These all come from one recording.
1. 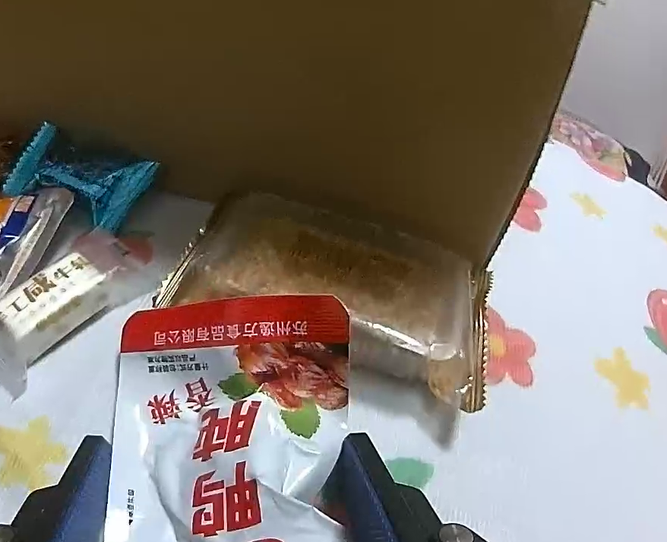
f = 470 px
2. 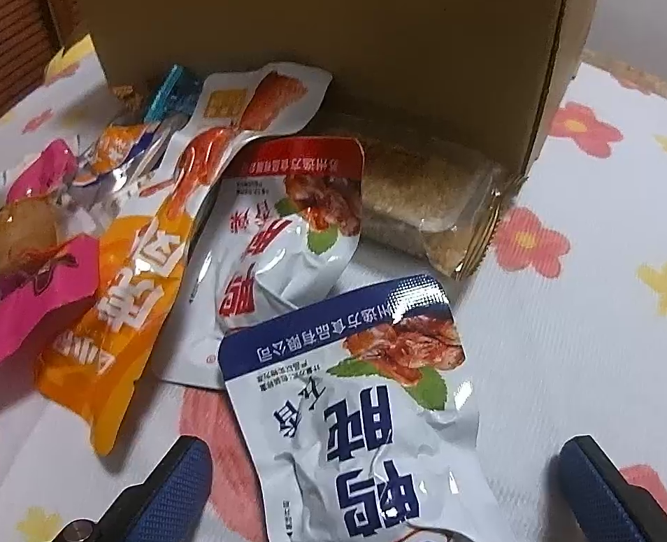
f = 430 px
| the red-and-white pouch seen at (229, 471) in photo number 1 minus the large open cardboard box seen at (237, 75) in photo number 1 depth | -0.042 m |
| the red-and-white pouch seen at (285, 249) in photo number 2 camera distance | 0.133 m |
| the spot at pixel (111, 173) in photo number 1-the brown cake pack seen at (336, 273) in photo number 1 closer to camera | the brown cake pack seen at (336, 273) in photo number 1 |
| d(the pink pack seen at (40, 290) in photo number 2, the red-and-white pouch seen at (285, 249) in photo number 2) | 0.088 m |
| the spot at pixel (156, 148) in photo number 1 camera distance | 0.177 m |
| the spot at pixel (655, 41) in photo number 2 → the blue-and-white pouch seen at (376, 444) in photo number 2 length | 2.128 m |
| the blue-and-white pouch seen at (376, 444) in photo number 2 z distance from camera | 0.094 m |
